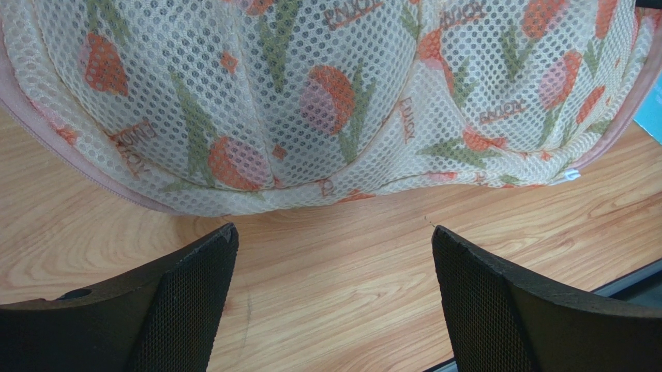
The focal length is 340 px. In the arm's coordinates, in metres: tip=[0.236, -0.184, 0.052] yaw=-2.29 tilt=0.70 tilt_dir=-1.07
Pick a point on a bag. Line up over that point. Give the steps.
Bag: pixel (310, 100)
Where the gripper would land: (312, 204)
Gap right in the picture ≈ -0.012 m
Gap up in the picture ≈ 0.056 m
Picture right, in the arm's axes = (cos(yaw), sin(yaw)) = (cos(-2.29), sin(-2.29)) = (-0.659, -0.752)
Picture up, in the arm's axes = (-sin(yaw), cos(yaw)) = (0.752, -0.659)
Move = gap right · picture right + gap up · picture up = -0.012 · (-0.659, -0.752) + 0.056 · (0.752, -0.659) = (0.050, -0.028) m
Target = tip + move = (0.236, -0.184) + (0.050, -0.028) = (0.286, -0.212) m
Length of the move = √(0.050² + (-0.028)²) = 0.057 m
Already lined up (within 0.02 m)? 0.057 ≥ 0.02, so no
